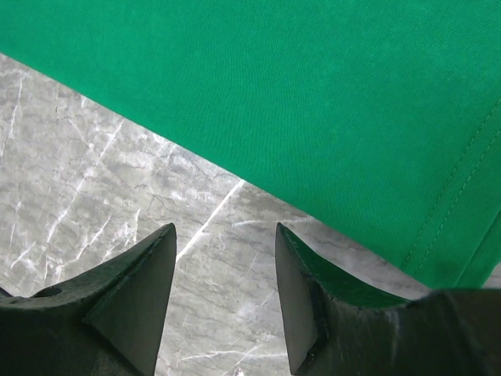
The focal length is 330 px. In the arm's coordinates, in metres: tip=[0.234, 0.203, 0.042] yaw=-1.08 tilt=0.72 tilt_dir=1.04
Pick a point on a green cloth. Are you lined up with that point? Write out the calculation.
Green cloth: pixel (349, 100)
Spot straight below the gripper: (251, 211)
Error right in the picture ≈ 0.045 m
Error up in the picture ≈ 0.057 m
Picture right, in the arm's axes = (cos(yaw), sin(yaw)) = (cos(-1.08), sin(-1.08)) = (0.471, -0.882)
Picture up, in the arm's axes = (-sin(yaw), cos(yaw)) = (0.882, 0.471)
Move = error right × picture right + error up × picture up = 0.045 × (0.471, -0.882) + 0.057 × (0.882, 0.471) = (0.071, -0.013) m
New position = tip + move = (0.234, 0.203) + (0.071, -0.013) = (0.305, 0.190) m
Distance to move = √(0.071² + (-0.013)²) = 0.072 m
Lined up (within 0.02 m)? 0.072 ≥ 0.02, so no
